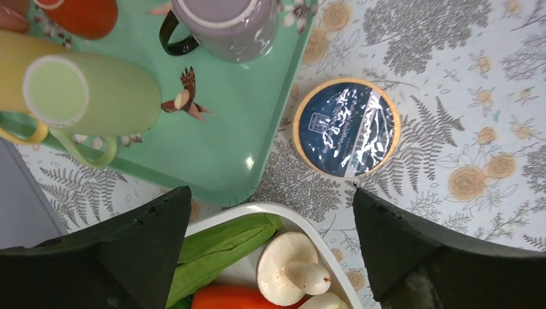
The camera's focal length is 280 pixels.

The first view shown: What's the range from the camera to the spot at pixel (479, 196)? 12.4 in
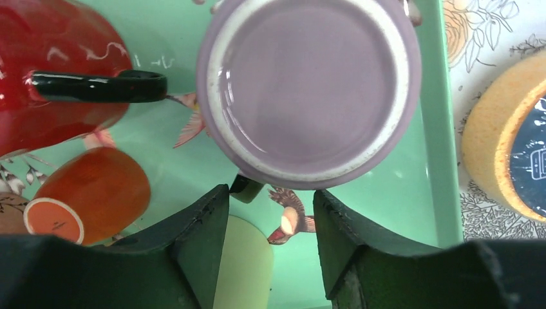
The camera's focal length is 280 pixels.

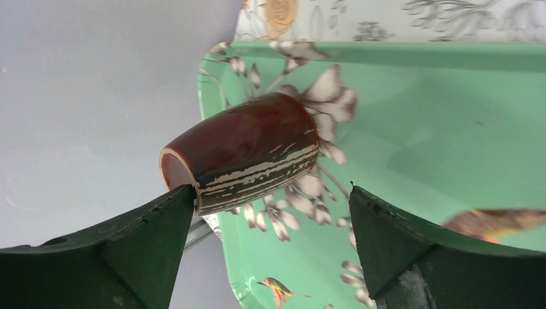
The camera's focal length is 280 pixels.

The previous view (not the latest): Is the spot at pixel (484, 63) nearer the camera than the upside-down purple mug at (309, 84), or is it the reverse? the upside-down purple mug at (309, 84)
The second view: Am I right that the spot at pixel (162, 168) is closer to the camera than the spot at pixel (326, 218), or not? no
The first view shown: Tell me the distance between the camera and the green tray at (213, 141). 12.7 in
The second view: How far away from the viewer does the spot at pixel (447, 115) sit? 6.5 in
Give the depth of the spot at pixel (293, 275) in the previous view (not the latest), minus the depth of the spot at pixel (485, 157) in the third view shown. 4.2 in
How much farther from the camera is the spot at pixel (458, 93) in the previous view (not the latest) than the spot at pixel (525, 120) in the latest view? 2.6 in
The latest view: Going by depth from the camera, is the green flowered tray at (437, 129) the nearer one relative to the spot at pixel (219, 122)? yes
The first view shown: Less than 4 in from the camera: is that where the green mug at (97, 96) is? no
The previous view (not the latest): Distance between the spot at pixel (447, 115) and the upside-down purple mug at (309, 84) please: 4.5 in
